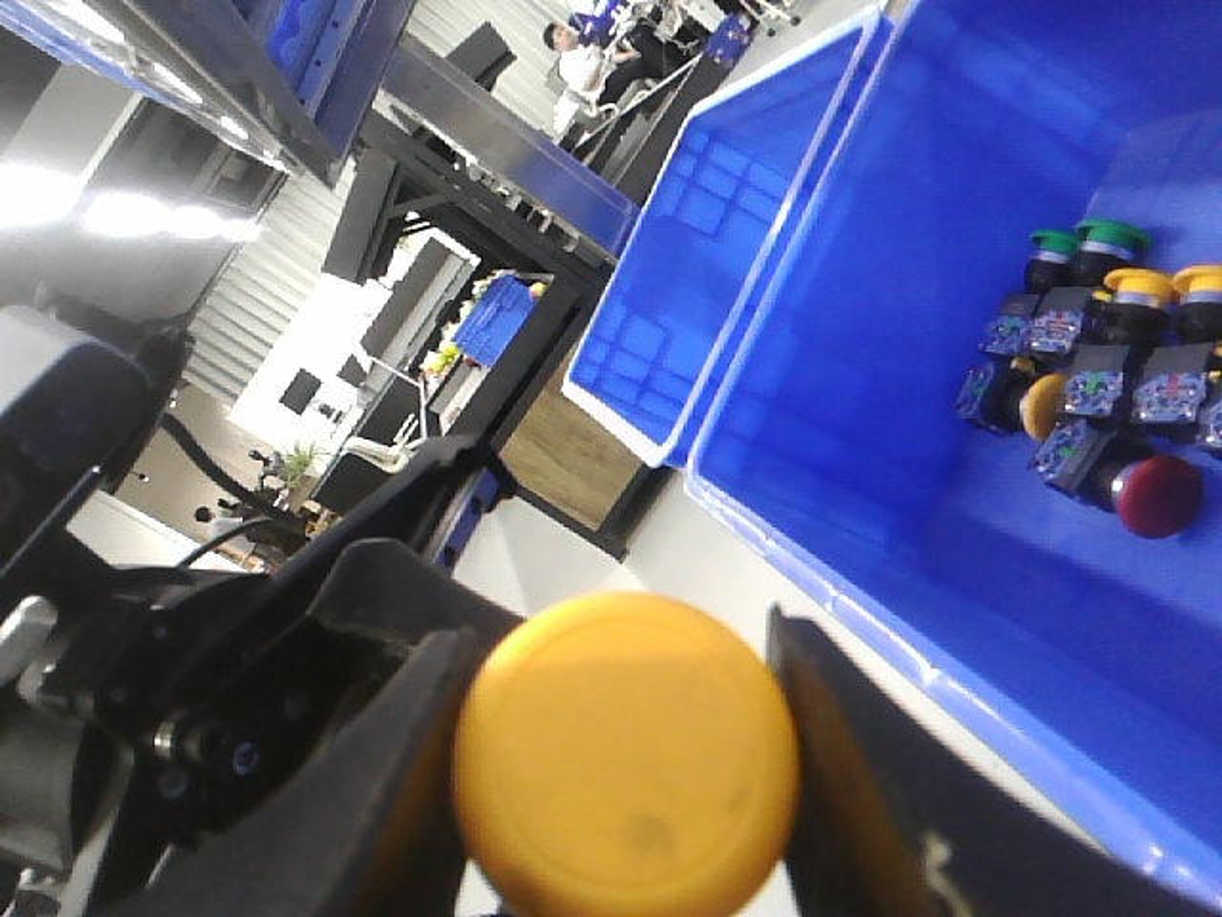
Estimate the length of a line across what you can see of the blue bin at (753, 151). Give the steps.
Physical size ≈ 32.6 cm
Edge pixels: (615, 434), (804, 44)
Size in the image = √((804 - 615)² + (434 - 44)²) = 433 px
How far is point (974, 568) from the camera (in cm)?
53.5
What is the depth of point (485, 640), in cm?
16.9
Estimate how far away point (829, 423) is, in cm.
56.7
